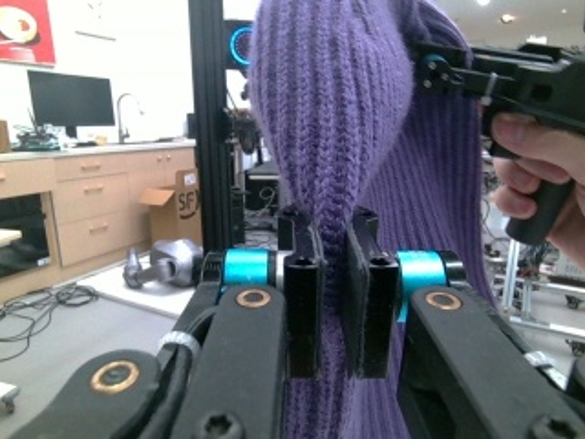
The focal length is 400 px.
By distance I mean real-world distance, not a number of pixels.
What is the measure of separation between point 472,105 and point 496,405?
0.188m

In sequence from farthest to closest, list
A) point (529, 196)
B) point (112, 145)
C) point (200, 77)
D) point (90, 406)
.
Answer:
point (112, 145) → point (200, 77) → point (529, 196) → point (90, 406)

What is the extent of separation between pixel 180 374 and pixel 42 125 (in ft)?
10.682

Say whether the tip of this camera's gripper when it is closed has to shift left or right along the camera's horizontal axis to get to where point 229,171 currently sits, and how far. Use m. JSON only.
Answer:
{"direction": "left", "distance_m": 0.220}

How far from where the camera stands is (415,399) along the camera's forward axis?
0.220ft

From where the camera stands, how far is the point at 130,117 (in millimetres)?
3400

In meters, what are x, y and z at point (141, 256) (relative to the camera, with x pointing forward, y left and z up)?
(2.869, 1.100, -0.272)

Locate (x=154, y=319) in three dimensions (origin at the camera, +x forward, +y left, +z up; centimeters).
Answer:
(209.5, 73.5, -52.9)

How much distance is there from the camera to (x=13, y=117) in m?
2.589

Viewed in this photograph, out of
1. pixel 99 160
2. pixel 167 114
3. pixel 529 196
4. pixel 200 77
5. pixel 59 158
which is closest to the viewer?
pixel 529 196

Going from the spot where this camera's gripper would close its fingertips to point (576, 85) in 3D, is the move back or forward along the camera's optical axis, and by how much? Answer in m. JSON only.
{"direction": "forward", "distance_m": 0.066}

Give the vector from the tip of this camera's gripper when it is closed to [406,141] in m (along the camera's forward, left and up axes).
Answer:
(0.085, -0.049, 0.046)

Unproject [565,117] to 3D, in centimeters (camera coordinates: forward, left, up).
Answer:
(18.4, -12.6, 4.7)

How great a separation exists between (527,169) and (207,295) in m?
0.209

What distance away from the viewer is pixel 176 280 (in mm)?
2332

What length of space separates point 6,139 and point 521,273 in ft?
10.071

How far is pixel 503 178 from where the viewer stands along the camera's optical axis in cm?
23.8

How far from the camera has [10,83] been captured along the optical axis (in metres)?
2.569

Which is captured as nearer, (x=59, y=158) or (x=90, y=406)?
(x=90, y=406)

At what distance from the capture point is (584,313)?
6.906 feet

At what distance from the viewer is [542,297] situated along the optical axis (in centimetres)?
230.5

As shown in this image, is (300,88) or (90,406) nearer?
(90,406)

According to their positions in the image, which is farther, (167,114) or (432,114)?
(167,114)

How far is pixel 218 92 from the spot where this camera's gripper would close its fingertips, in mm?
1241

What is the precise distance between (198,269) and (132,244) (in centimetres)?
98.5

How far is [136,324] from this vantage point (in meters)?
2.041

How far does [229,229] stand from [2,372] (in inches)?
48.05
